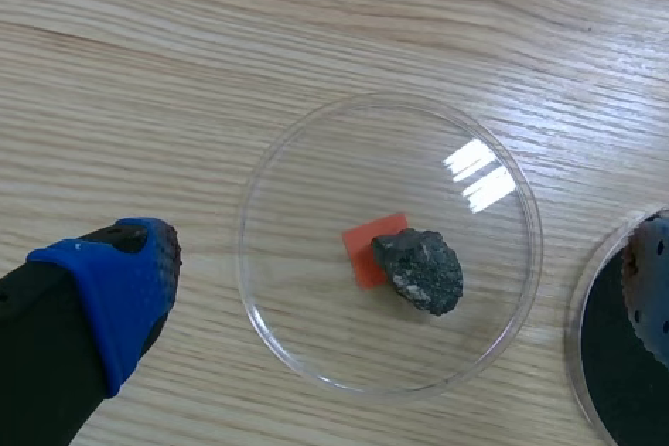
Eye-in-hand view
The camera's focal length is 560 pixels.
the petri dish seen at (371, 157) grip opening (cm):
9.8
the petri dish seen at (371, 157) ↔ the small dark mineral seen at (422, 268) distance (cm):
4.5
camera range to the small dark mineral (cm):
16.0
